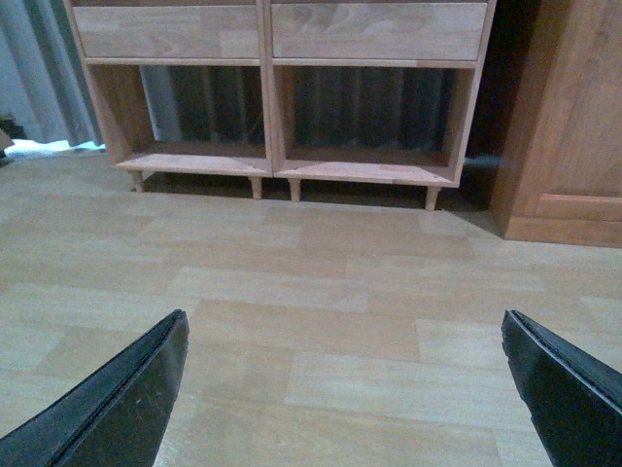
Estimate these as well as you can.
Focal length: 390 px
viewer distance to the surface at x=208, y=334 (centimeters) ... 79.7
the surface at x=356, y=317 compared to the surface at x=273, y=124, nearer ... surface at x=356, y=317
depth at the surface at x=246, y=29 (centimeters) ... 110.1
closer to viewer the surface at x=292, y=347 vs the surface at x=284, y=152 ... surface at x=292, y=347
